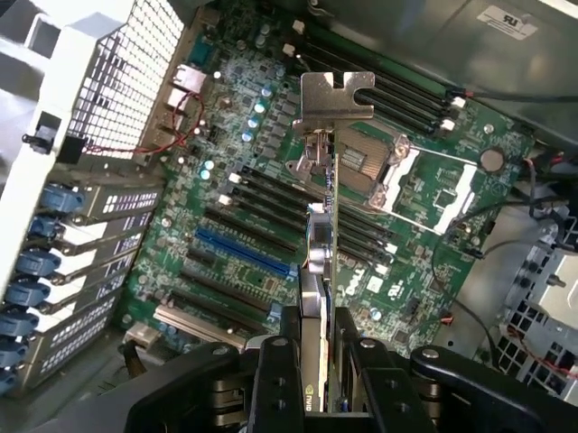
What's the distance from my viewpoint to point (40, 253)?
approx. 20 centimetres
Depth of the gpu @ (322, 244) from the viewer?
approx. 15 centimetres
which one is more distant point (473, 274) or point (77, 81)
point (473, 274)
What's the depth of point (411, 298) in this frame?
approx. 33 centimetres
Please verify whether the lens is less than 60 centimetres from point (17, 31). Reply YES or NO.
YES
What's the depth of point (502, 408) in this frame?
approx. 8 centimetres
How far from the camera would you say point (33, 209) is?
approx. 17 centimetres
